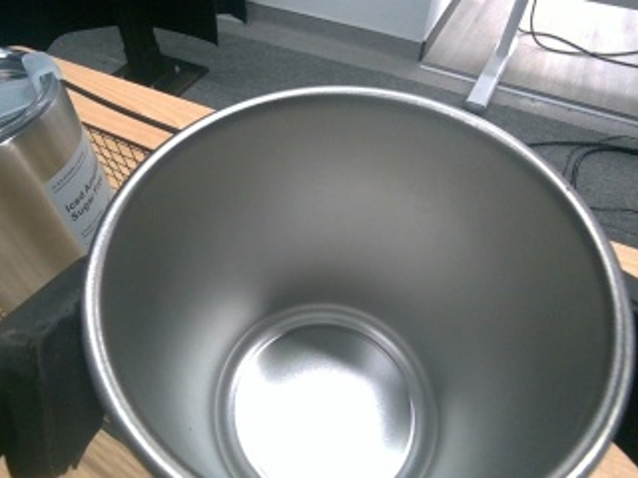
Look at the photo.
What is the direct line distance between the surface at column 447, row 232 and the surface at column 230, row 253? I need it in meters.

Around 0.048 m.

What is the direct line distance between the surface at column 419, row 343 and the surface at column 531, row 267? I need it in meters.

Around 0.034 m.

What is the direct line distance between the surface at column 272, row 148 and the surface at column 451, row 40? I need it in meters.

Around 1.950 m.

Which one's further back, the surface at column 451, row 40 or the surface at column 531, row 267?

The surface at column 451, row 40.

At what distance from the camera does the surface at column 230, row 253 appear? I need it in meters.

Around 0.096 m.

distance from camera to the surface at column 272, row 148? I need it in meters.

Around 0.090 m.

